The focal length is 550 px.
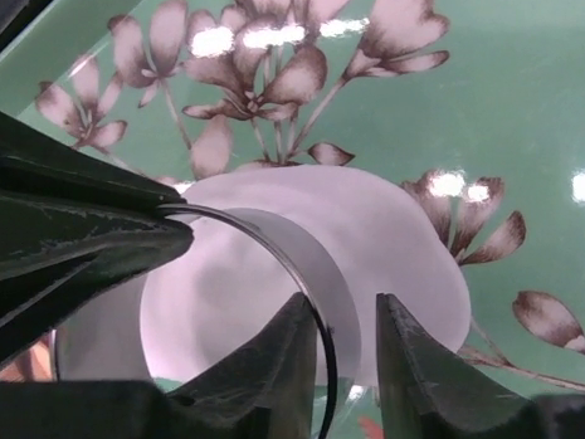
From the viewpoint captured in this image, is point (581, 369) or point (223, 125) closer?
point (581, 369)

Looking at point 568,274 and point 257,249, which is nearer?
point 568,274

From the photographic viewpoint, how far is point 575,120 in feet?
0.49

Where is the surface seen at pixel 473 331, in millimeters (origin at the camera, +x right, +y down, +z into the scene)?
(57, 35, 166)

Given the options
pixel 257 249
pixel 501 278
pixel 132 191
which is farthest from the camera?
pixel 257 249

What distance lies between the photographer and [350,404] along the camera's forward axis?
0.18 metres

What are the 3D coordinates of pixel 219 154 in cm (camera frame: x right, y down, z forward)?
(-2.5, -2.3, 19.6)

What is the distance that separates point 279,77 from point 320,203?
4.5 centimetres

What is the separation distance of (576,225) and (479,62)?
57 mm

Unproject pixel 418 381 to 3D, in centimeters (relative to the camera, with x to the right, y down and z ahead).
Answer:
(2.0, 2.5, 8.3)

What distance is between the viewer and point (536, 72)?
0.502ft

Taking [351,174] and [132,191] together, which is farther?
[351,174]

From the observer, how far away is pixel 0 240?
0.09 meters

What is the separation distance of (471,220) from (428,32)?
6.0 centimetres

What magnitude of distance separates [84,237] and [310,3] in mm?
109

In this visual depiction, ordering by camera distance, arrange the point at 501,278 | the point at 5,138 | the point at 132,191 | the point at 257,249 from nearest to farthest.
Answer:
the point at 5,138 < the point at 132,191 < the point at 501,278 < the point at 257,249

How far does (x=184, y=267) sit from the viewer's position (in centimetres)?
20.0

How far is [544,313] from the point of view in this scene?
15.8 cm

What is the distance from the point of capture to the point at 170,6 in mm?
199

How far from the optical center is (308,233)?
0.596ft

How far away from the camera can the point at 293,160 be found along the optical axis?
185 mm

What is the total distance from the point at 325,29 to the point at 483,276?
0.09 m

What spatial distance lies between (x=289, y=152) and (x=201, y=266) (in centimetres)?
5.1
